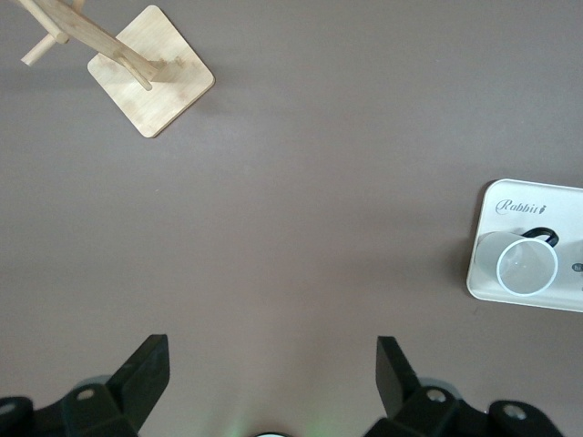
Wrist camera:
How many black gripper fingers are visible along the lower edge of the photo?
Two black gripper fingers are visible.
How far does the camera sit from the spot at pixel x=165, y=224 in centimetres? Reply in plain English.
It's 64.4 centimeters away.
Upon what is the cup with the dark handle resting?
On a white tray
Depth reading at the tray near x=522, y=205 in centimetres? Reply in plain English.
Its depth is about 62.1 centimeters.
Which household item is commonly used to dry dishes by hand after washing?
A tea towel
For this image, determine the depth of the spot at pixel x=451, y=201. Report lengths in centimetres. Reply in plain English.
Roughly 62.6 centimeters from the viewpoint.
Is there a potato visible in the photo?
No, there is no potato visible in the photo.
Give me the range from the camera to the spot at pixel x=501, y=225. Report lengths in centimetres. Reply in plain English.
62.7 centimeters, roughly.
